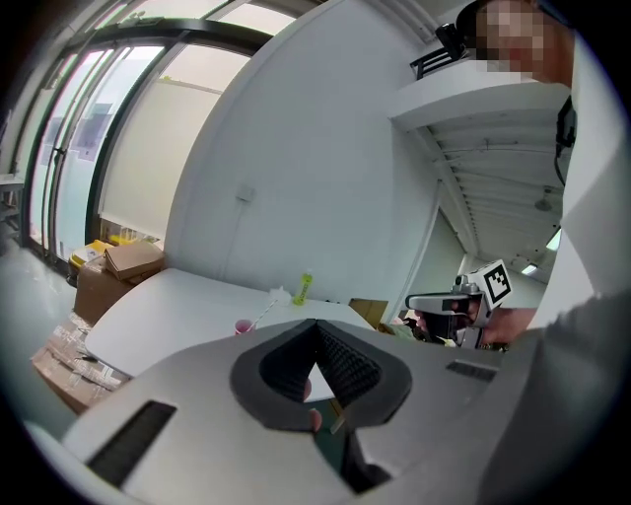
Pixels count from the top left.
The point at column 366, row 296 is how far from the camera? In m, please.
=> approximately 1.371 m
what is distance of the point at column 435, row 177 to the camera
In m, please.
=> approximately 1.506 m
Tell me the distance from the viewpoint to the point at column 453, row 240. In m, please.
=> approximately 2.726 m
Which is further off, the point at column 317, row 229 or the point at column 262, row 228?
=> the point at column 317, row 229
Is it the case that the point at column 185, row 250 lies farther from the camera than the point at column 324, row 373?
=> yes
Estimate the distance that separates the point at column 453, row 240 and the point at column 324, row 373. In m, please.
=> approximately 4.147 m
